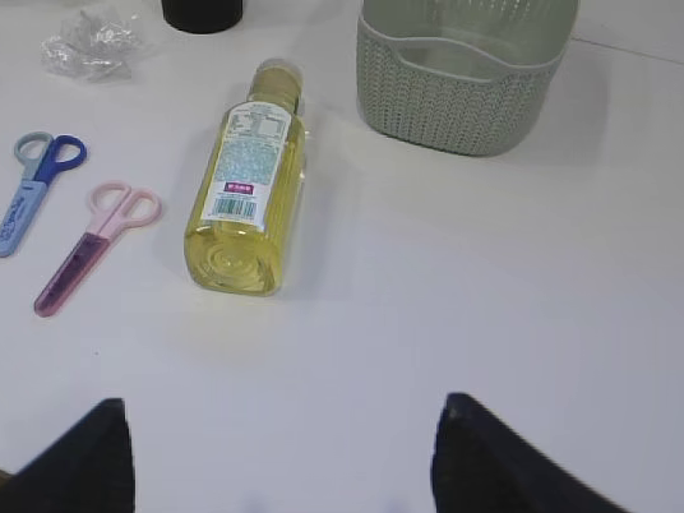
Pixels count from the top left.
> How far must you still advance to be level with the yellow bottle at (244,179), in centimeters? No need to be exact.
I'd say 29 cm.
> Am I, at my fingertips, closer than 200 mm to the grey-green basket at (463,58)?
no
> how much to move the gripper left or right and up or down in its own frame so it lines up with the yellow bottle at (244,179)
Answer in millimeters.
Go 18 mm to the left and 31 mm down.
